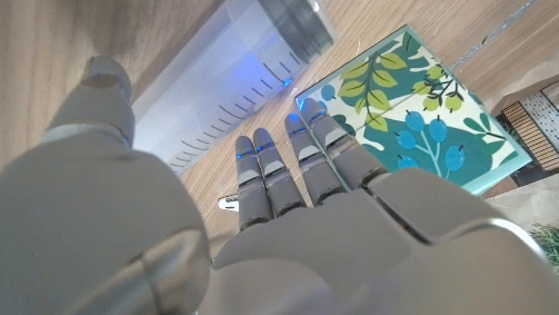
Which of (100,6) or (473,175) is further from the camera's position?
(473,175)

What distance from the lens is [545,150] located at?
0.41 m

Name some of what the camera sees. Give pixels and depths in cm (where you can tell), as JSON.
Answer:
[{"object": "tissue box", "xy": [416, 108], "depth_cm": 17.5}, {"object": "barrel", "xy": [220, 52]}]

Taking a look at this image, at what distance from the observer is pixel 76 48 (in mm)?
123

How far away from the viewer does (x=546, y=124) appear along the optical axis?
40.6 cm

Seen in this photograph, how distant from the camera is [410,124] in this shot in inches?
6.84

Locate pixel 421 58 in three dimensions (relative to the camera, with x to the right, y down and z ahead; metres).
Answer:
(0.108, -0.069, 0.182)

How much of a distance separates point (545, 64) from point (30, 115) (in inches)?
26.52

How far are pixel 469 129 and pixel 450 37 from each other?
13.3cm

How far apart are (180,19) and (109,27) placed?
0.03 m

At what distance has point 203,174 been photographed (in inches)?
10.99

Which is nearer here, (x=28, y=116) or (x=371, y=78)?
(x=28, y=116)

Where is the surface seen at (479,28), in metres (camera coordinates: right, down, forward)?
(0.209, -0.124, 0.247)

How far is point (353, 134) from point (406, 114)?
0.04 metres

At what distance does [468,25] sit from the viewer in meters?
0.23

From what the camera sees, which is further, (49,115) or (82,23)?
(49,115)

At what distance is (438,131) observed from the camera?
0.545 ft

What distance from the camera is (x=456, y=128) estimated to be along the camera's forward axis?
16.2cm
